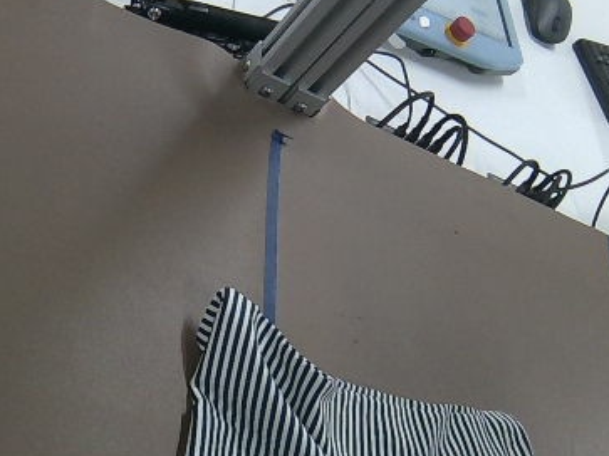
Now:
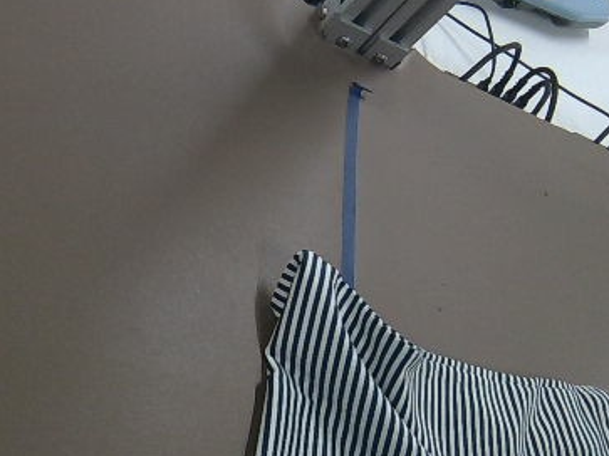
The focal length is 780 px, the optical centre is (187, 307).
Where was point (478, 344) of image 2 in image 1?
[392, 373]
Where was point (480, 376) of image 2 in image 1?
[392, 403]
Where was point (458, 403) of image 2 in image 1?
[372, 429]
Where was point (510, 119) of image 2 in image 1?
[423, 164]
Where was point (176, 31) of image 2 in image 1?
[108, 81]
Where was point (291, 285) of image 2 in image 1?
[214, 320]
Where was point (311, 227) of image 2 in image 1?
[234, 265]
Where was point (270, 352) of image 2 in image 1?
[195, 384]
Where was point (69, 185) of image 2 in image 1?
[3, 227]
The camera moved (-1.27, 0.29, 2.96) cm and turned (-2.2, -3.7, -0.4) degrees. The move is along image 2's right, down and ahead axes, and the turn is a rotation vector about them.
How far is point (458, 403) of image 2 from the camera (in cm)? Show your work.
Same point in image 1: (372, 429)
Lens distortion: small
With the camera's turn undone = (372, 429) rotated by (2.2, 3.7, 0.4) degrees = (424, 402)
Shift in x = 424 − 458 = -34 px
Pixels from centre = 424 − 187 = 237 px
Depth = (focal length × move right − pixels from centre × move ahead) ÷ shift = (780 × (-1.27) − 237 × 2.96) ÷ (-34) = (-990.6 − 701.52) ÷ (-34) = -1692.12 ÷ (-34) = 49.8 cm
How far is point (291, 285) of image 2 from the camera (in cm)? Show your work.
Same point in image 1: (214, 320)
Lens distortion: small
With the camera's turn undone = (214, 320) rotated by (2.2, 3.7, 0.4) degrees = (265, 290)
Shift in x = 265 − 291 = -26 px
Pixels from centre = 265 − 187 = 78 px
Depth = (focal length × move right − pixels from centre × move ahead) ÷ shift = (780 × (-1.27) − 78 × 2.96) ÷ (-26) = (-990.6 − 230.88) ÷ (-26) = -1221.48 ÷ (-26) = 47.0 cm
